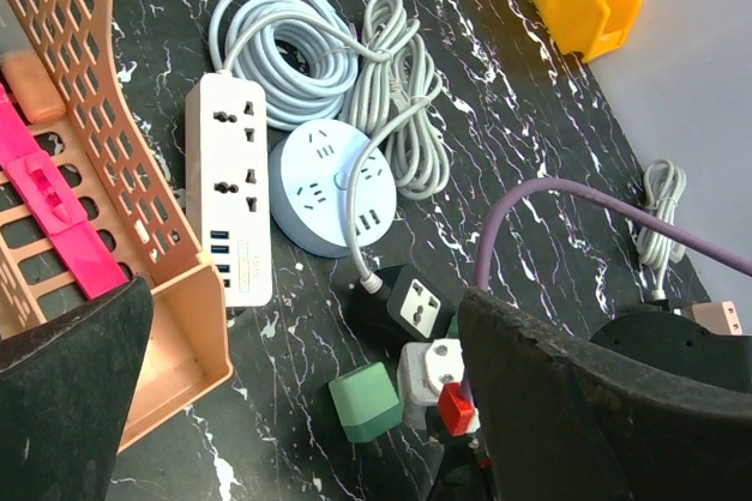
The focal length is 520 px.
The white adapter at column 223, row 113 left or right of gripper?
left

If the robot picked up the green cube at column 368, row 408, which horizontal direction would it need to carry it to reach the white adapter?
left

To reach the white adapter in this image, which way should the green cube at column 368, row 408 go vertically?
up

Assess: does a 29 mm forward motion of the gripper take the fingertips past the green cube at column 368, row 408? Reply YES or NO.
NO

If the gripper were moved 400 mm forward, would its fingertips stop short of the white adapter? Reply YES or NO.
NO

